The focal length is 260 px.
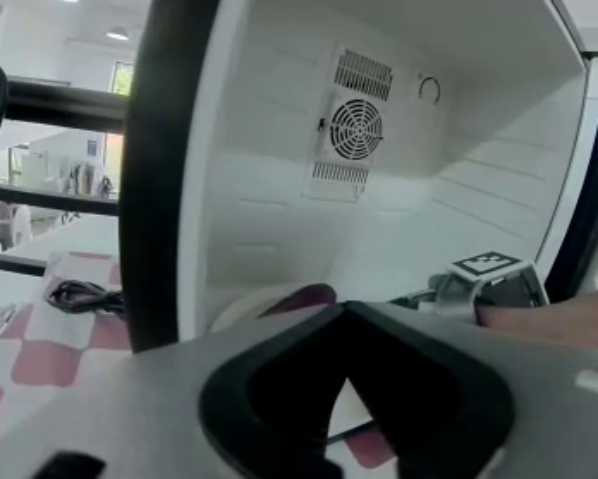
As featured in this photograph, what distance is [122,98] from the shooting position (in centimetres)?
42.6

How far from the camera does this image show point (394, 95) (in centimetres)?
31.6

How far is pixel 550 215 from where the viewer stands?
0.778ft

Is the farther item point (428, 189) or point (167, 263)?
point (428, 189)

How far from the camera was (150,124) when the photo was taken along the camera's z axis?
0.074 m

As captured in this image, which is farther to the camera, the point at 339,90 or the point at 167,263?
the point at 339,90

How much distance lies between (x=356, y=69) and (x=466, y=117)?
20.2 centimetres

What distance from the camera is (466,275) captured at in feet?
0.648

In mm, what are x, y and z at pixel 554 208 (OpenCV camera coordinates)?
(312, -22, 232)

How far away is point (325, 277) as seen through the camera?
420mm

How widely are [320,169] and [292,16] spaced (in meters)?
0.193

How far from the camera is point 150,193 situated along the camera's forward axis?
0.084 meters

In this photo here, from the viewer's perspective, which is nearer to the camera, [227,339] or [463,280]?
[227,339]

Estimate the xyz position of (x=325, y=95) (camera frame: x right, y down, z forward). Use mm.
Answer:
(30, -178, 286)

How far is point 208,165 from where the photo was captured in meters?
0.088

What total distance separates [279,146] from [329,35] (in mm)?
153

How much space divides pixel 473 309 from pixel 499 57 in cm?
30.0

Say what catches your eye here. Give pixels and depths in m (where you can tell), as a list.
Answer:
- plate (232, 306): 0.350 m
- eggplant (294, 299)
